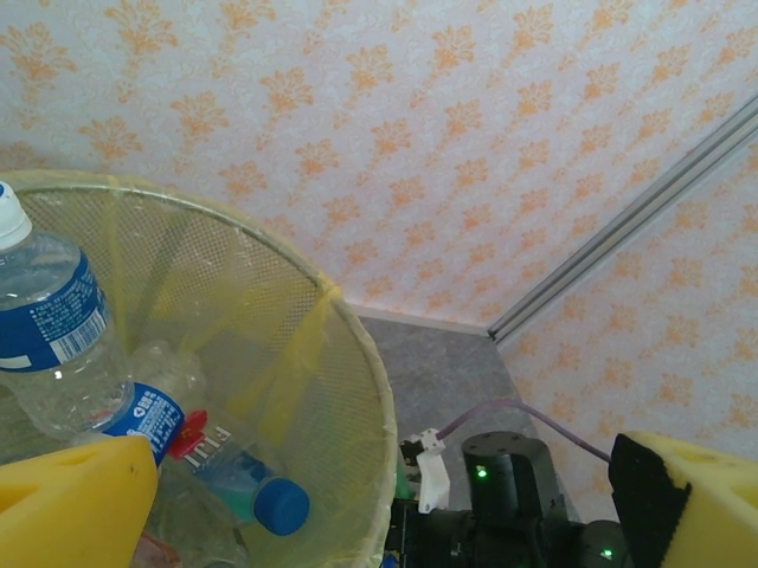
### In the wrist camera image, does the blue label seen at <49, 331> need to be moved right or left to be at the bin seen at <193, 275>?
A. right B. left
A.

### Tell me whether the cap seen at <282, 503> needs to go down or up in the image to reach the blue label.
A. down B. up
B.

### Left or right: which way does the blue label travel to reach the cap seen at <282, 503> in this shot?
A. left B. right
B.

